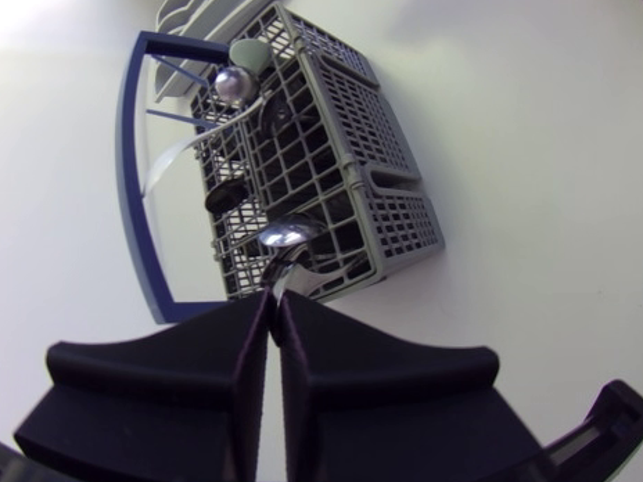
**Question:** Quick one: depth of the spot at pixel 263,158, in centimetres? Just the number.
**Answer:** 21.0

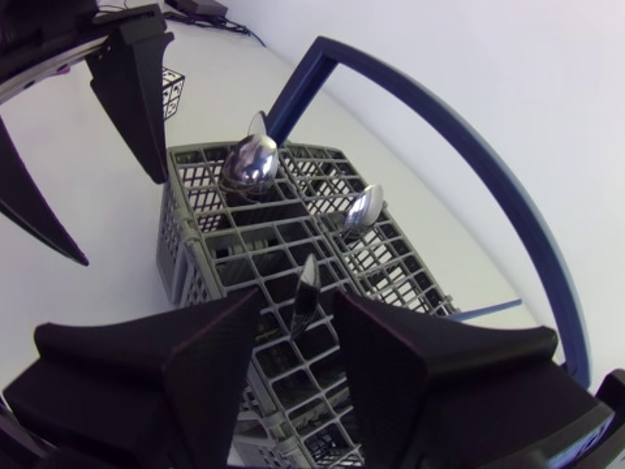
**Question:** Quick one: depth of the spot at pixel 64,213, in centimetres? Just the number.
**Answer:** 20.3

